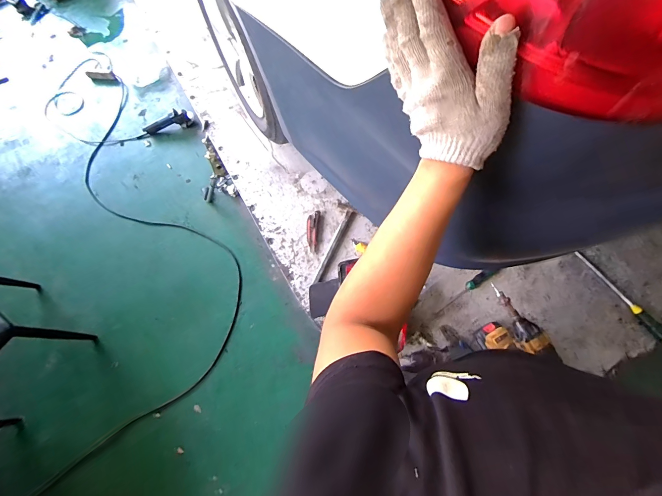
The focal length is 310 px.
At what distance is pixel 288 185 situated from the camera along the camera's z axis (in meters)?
1.183

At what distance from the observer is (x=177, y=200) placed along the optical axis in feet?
5.791

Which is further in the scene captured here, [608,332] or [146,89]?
[146,89]

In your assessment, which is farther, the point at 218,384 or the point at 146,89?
the point at 146,89

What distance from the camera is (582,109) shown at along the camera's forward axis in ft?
0.920

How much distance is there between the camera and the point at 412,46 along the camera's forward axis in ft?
1.005

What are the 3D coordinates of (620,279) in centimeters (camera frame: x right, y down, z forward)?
(93.0, 10.1, 101.1)

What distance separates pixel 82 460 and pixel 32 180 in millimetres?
1580

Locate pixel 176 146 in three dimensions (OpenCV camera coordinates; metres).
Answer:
(-0.928, -0.611, 1.887)

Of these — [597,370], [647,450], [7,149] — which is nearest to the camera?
[647,450]

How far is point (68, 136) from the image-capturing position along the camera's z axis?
76.00 inches

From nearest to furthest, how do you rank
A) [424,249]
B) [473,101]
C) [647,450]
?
[647,450] < [473,101] < [424,249]

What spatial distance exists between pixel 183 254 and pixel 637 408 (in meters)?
1.772

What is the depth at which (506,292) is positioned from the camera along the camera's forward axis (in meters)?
1.021

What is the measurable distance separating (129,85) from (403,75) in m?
2.375

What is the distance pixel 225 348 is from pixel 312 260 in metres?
0.746

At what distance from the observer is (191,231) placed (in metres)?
1.714

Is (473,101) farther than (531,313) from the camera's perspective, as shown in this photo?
No

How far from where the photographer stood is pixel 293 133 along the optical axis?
765 millimetres

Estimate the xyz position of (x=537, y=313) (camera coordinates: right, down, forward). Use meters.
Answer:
(0.647, 0.205, 0.984)

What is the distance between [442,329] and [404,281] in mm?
689

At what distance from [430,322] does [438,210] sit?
714mm

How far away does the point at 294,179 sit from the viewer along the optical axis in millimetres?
1187
